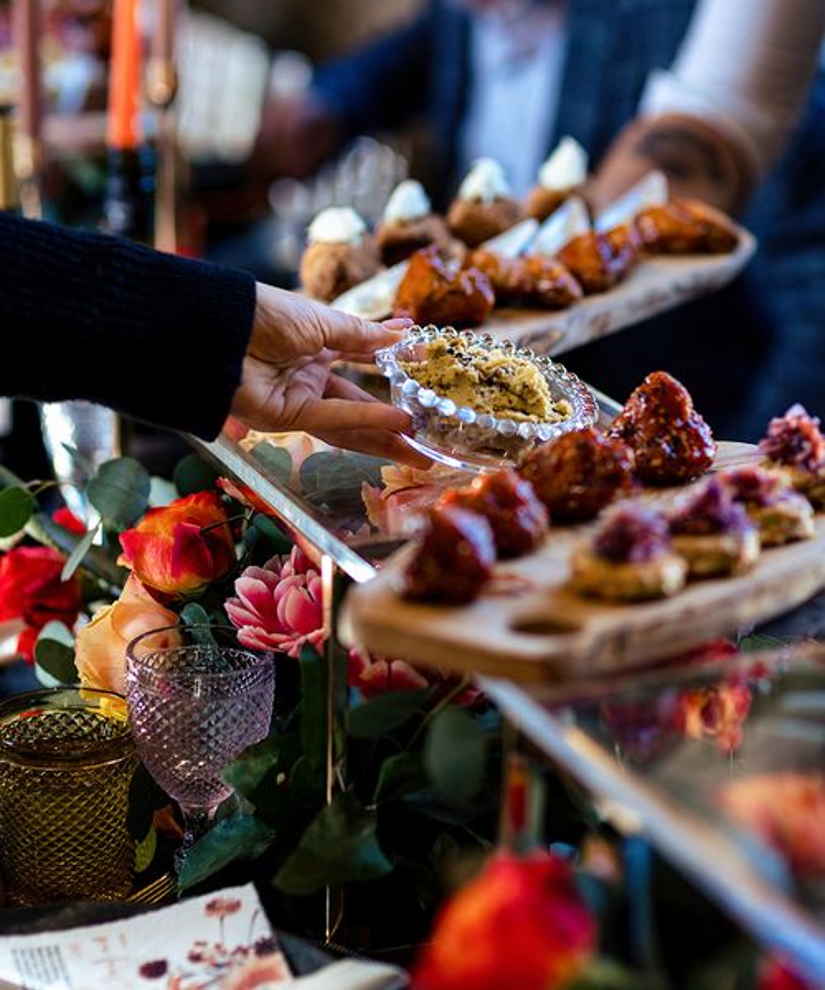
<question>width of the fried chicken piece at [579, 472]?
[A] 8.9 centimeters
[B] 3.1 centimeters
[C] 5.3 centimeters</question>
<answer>[C]</answer>
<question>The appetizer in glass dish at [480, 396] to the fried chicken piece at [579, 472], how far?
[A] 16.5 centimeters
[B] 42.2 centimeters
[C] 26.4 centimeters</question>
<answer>[A]</answer>
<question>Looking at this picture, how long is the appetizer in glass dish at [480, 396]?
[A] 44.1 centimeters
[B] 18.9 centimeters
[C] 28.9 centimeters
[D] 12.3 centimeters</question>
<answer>[D]</answer>
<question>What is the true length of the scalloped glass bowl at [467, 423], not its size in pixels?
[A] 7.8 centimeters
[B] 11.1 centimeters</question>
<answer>[B]</answer>
